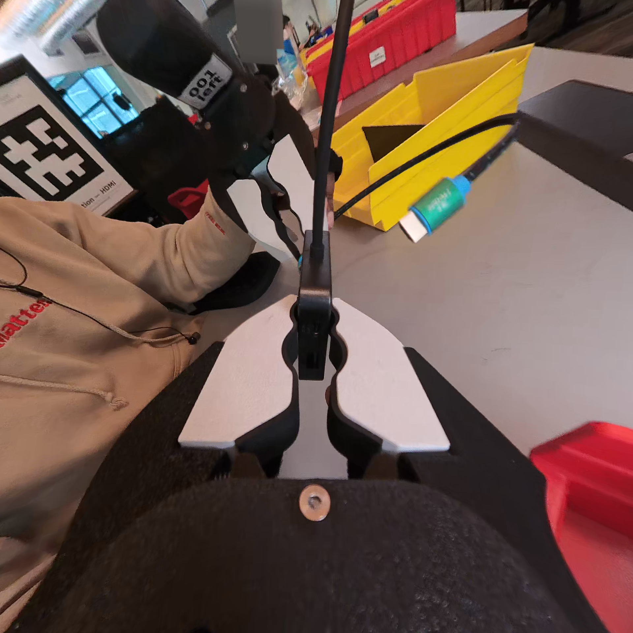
From where the picture was taken, the point at (162, 163) is about 106 centimetres away.
The point at (59, 348) is at a depth of 33 centimetres.
Weighing the point at (146, 401) against the point at (178, 143) for camera distance, the nearer is the point at (146, 401).
